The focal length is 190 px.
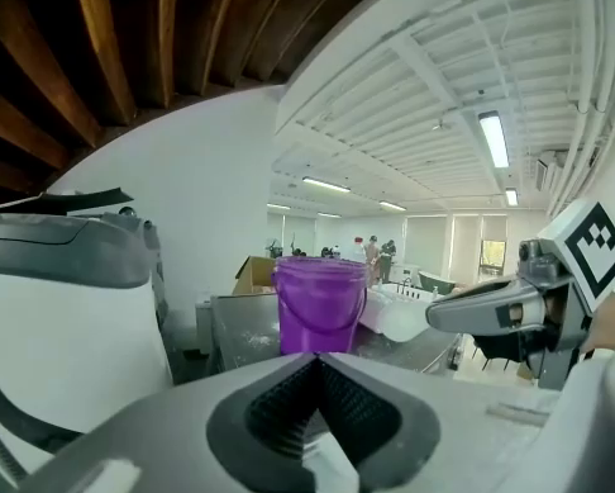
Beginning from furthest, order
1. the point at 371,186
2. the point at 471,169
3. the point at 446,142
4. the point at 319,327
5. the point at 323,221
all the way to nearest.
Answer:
the point at 323,221, the point at 371,186, the point at 471,169, the point at 446,142, the point at 319,327

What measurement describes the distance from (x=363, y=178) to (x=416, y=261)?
9.525ft

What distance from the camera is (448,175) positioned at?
309.7 cm

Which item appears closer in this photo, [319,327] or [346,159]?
[319,327]

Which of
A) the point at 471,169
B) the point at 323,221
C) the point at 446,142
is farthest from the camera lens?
the point at 323,221

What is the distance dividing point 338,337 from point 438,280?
5.314 m

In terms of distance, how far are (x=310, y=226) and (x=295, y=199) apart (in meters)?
1.053

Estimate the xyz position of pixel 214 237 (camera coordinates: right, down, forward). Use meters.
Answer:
(-0.737, -0.076, 1.435)

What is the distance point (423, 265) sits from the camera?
16.042 ft

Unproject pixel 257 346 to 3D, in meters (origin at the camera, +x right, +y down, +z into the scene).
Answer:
(-0.092, 0.182, 0.316)

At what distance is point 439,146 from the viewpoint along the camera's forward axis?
89.44 inches

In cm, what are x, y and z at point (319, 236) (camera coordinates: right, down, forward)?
(36.9, -31.4, 584.6)

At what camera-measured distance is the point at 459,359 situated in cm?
34.6

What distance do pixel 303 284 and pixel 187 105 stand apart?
5.379 ft

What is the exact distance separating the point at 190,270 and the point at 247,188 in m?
0.808

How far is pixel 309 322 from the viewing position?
0.265 metres

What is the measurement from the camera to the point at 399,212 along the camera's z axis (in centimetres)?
519.3

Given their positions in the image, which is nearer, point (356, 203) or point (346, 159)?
point (346, 159)

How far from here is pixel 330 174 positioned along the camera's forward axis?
3.994 m

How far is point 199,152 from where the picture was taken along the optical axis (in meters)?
1.262

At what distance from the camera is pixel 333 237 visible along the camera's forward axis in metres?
5.689

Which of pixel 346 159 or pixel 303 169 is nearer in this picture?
pixel 346 159
